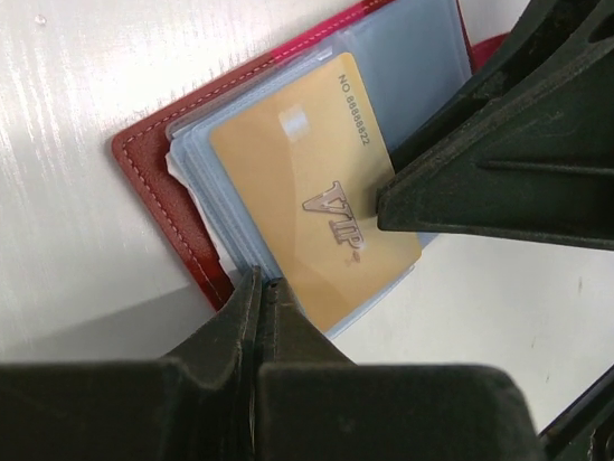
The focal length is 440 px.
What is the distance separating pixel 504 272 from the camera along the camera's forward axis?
0.803ft

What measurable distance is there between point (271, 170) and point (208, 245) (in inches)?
1.23

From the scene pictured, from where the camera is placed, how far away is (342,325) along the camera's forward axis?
0.535 ft

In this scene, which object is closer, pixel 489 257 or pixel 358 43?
pixel 358 43

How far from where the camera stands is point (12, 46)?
10.6cm

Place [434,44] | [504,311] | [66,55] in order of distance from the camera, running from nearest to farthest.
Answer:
[66,55] < [434,44] < [504,311]

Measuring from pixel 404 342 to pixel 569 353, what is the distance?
17.3cm

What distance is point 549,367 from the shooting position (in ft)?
0.950

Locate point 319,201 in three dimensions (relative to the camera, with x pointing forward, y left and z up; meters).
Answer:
(0.145, -0.004, 0.009)

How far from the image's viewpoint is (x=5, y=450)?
2.9 centimetres

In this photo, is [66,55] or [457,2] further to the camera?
[457,2]

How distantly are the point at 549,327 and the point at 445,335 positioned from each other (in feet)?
0.351

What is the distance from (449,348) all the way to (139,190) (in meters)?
0.170

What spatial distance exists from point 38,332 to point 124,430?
10.5cm

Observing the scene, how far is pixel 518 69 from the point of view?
150 mm

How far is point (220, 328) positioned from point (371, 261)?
0.256 ft

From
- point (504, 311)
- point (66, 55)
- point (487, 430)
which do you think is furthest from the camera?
point (504, 311)

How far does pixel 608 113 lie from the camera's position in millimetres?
127

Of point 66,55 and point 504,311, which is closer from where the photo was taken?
point 66,55

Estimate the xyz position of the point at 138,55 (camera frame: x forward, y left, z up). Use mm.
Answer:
(124, 49, 50)

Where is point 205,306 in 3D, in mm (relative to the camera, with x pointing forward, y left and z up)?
(143, 34, -25)

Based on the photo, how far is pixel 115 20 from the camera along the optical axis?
0.391 feet

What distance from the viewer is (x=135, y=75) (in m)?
0.124
